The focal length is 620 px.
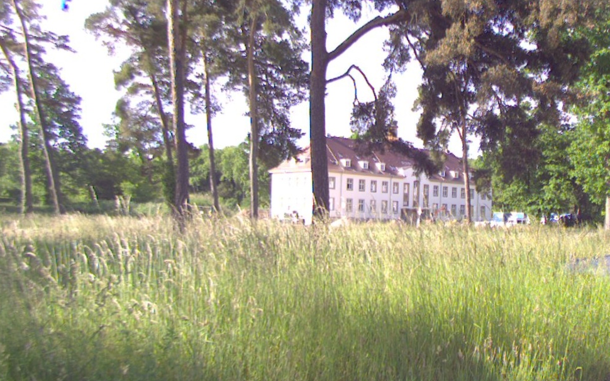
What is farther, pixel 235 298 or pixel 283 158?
pixel 283 158

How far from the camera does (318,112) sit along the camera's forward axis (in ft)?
49.1

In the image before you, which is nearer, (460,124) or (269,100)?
(460,124)

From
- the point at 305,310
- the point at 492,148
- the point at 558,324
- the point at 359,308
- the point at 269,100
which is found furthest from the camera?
the point at 269,100

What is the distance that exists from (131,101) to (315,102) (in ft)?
143

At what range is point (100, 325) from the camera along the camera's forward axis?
4245 mm

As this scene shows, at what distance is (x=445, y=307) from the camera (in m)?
4.82

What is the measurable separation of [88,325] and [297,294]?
149 cm

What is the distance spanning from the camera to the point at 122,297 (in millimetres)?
4211

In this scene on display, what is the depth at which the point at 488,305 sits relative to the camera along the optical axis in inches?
186

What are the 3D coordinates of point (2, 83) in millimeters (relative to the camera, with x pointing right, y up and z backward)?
(-22368, 7661, -52138)

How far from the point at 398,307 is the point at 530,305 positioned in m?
1.28

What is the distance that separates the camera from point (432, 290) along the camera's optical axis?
4762mm

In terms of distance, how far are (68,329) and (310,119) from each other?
11.1 metres

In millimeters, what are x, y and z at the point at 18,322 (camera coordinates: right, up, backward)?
(-1598, -730, -3818)

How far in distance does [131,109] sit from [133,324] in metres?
53.8

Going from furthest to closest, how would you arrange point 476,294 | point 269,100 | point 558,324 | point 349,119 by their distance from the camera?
point 269,100 > point 349,119 > point 558,324 > point 476,294

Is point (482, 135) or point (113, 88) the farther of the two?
point (113, 88)

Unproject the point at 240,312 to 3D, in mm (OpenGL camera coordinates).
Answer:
(-422, -794, -4308)

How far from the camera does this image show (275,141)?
5538 cm

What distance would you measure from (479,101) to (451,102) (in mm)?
4210

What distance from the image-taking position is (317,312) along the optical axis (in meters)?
4.38

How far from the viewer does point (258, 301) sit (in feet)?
13.7
